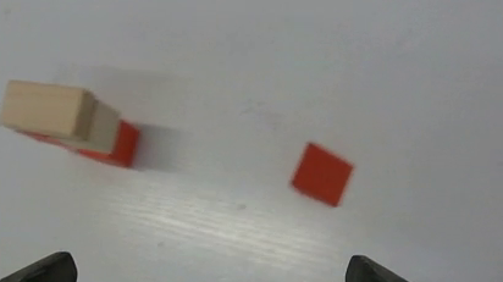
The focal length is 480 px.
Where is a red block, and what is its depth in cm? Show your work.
Position in the image: (322, 173)
Edges: (299, 165), (346, 184)
Apparent size = sqrt((346 - 299)**2 + (184 - 165)**2) = 51 px
Real size ~ 3.2 cm
Depth = focal length * real size / apparent size = 480 * 3.2 / 51 = 30.1 cm
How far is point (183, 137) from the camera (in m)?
0.34
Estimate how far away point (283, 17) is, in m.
0.33
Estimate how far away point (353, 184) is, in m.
0.30
